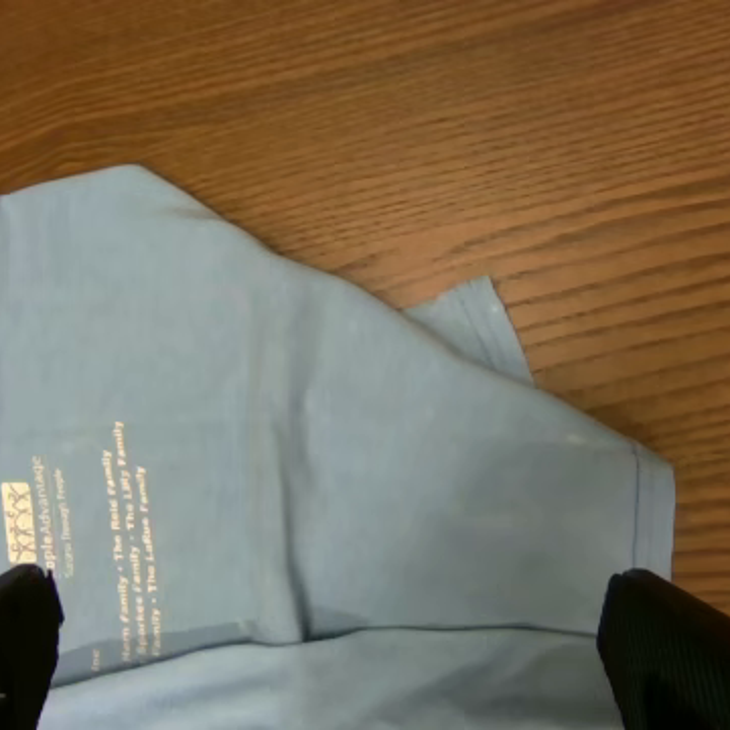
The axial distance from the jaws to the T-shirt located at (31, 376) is 231 mm.
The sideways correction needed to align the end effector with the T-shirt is 155 mm to the left.
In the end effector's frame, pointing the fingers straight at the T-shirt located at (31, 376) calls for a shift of 155 mm to the left and 76 mm down.
